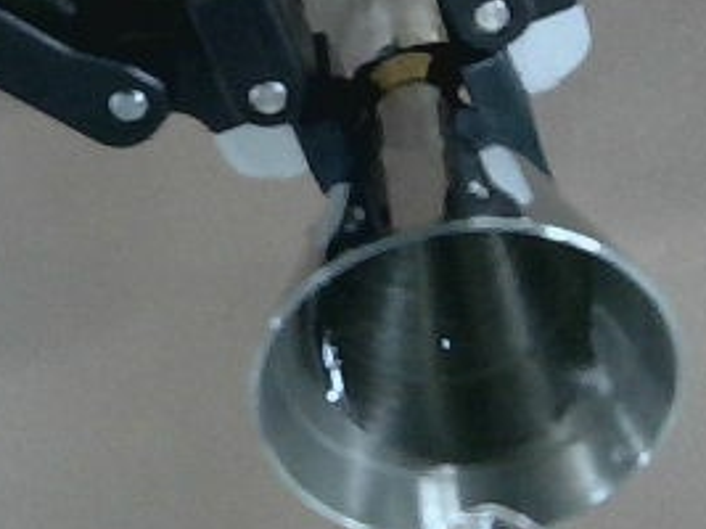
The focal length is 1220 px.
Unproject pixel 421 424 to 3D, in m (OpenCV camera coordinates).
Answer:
(0.008, 0.019, 0.151)

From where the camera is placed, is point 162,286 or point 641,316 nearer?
point 641,316

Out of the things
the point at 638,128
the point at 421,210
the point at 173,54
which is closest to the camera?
the point at 421,210

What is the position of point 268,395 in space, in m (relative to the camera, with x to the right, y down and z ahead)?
(-0.009, 0.014, 0.138)

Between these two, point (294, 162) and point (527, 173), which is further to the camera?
point (294, 162)

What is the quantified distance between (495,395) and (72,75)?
6.9 centimetres

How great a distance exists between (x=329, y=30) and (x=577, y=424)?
0.077 m

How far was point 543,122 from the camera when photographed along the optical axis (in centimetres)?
29.1

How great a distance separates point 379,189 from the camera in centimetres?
14.3

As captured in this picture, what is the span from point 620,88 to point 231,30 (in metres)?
0.154

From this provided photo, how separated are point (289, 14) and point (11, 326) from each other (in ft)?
0.539

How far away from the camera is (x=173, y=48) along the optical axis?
167mm

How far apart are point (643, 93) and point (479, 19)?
0.140 metres

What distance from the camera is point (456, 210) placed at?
129 millimetres

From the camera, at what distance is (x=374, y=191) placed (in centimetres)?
14.3

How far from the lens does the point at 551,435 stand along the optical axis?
0.150 m

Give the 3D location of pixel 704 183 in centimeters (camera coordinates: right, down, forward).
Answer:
(8.5, -1.9, 29.4)

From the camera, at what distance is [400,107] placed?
0.557ft

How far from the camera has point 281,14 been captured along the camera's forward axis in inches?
6.27

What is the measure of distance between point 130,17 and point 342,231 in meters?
0.055

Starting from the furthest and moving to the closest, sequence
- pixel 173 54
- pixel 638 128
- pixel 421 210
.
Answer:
pixel 638 128 > pixel 173 54 > pixel 421 210

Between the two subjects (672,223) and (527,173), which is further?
(672,223)

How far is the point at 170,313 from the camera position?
0.303 meters
